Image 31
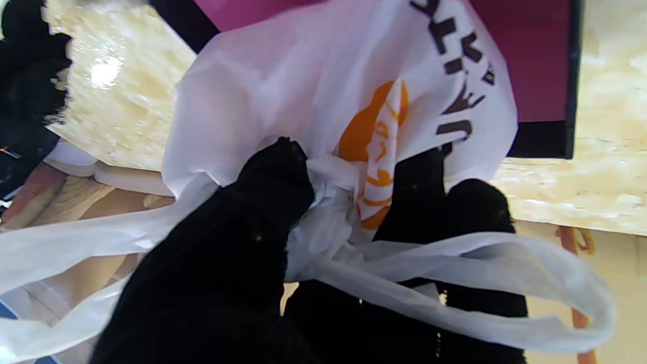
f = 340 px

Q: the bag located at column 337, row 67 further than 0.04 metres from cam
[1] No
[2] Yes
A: 2
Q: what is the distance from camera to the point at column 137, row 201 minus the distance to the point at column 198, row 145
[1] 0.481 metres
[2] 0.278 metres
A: 1
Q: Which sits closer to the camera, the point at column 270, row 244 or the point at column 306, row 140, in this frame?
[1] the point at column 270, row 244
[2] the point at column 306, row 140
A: 1
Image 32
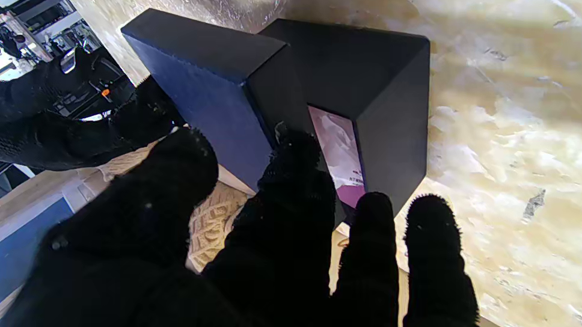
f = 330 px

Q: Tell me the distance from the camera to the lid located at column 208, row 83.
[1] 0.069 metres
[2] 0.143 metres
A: 2
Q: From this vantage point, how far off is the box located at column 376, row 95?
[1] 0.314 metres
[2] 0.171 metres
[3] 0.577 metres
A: 2
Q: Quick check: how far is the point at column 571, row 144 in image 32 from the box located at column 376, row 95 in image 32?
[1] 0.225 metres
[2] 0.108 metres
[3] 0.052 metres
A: 2
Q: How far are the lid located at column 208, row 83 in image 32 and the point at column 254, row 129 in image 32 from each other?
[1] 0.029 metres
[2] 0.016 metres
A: 1
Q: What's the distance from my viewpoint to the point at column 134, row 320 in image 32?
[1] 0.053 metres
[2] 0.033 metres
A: 1
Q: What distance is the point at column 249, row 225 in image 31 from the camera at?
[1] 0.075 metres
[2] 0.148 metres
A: 1
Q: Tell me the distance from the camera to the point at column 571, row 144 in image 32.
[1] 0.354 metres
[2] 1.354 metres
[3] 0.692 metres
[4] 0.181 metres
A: 4
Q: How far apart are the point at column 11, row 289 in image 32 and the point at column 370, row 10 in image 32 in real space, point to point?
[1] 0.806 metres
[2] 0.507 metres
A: 1
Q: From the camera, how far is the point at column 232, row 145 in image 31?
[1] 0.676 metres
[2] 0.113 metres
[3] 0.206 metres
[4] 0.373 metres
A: 2
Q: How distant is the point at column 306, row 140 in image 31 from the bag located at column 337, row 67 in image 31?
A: 0.023 metres
